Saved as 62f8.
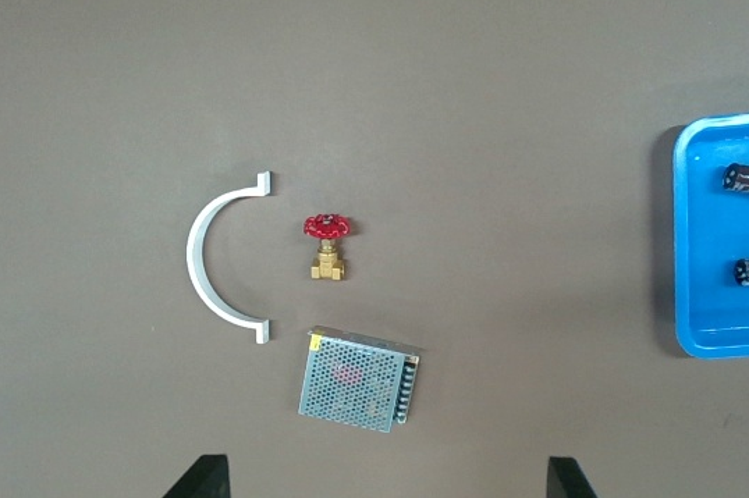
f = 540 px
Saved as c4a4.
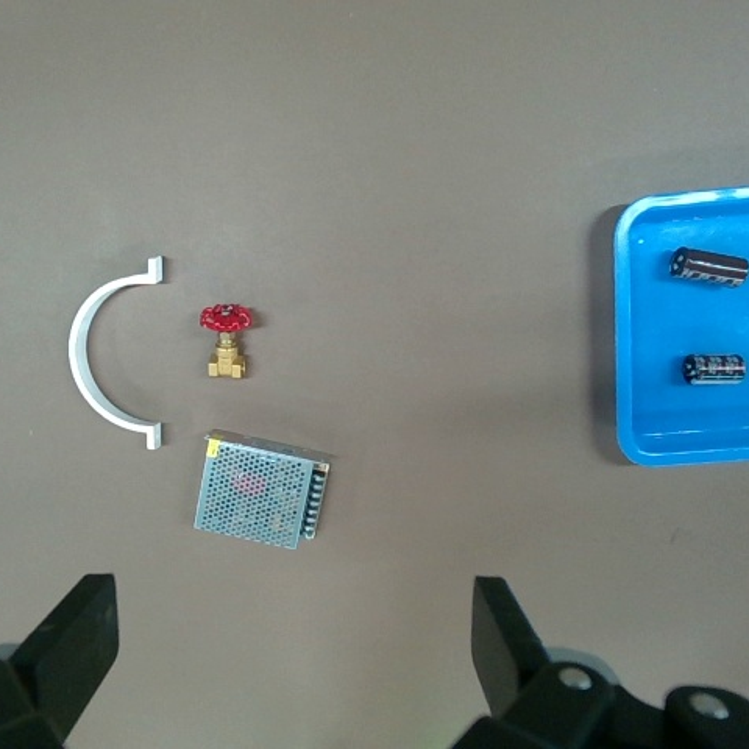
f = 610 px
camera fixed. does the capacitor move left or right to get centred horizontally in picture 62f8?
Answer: Left
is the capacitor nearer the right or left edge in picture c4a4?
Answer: Right
